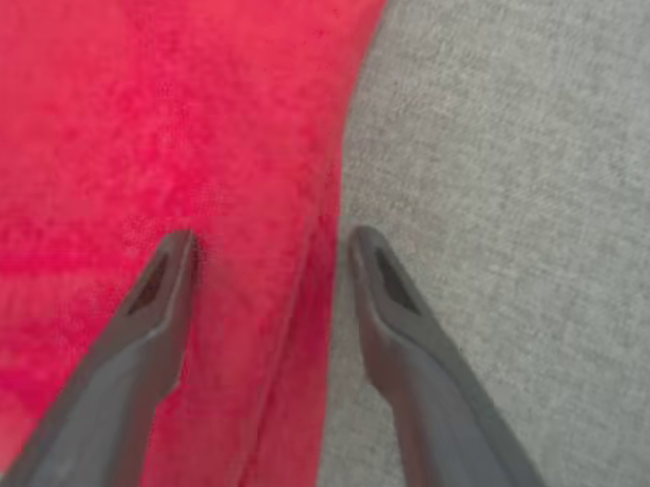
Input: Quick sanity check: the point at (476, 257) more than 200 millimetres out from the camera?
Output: no
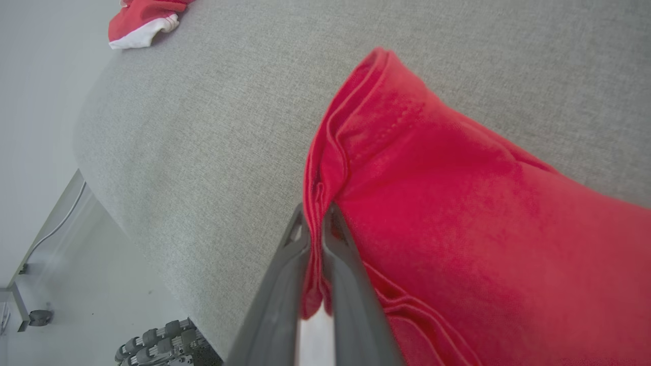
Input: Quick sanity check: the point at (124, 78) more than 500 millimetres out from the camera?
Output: no
